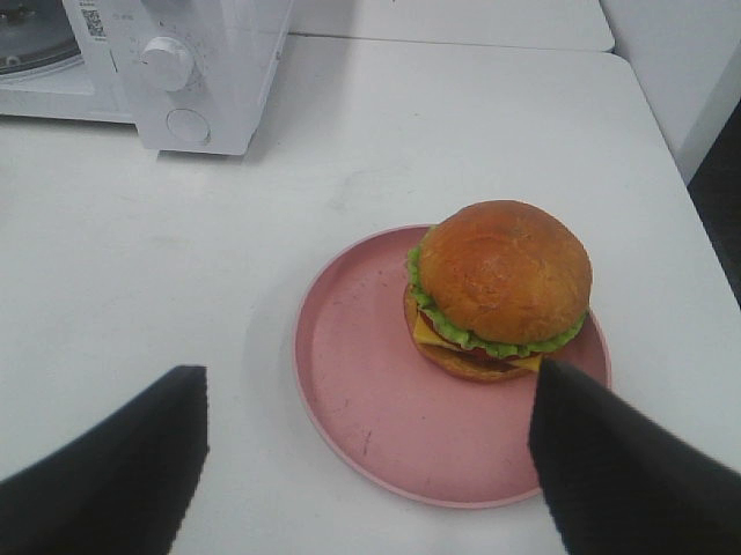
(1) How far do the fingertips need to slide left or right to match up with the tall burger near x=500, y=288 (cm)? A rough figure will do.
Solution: Just about 8 cm to the right.
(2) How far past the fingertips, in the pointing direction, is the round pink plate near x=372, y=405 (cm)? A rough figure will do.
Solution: Roughly 21 cm ahead of the tips.
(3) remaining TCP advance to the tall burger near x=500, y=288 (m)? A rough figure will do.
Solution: Roughly 0.20 m.
